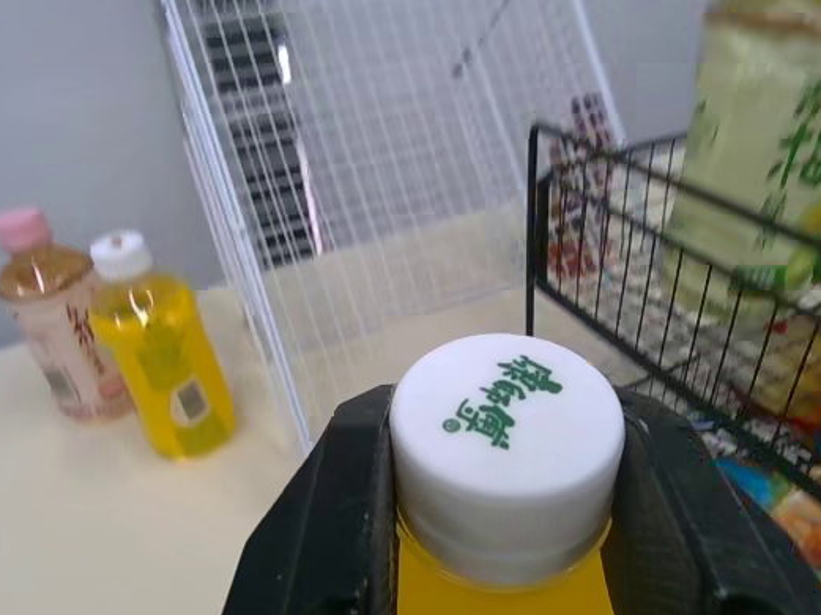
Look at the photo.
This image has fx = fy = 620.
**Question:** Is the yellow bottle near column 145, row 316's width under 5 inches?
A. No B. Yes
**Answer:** B. Yes

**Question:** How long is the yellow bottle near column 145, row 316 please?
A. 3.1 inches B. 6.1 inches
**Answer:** B. 6.1 inches

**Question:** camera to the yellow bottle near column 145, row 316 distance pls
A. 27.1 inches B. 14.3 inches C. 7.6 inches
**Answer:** B. 14.3 inches

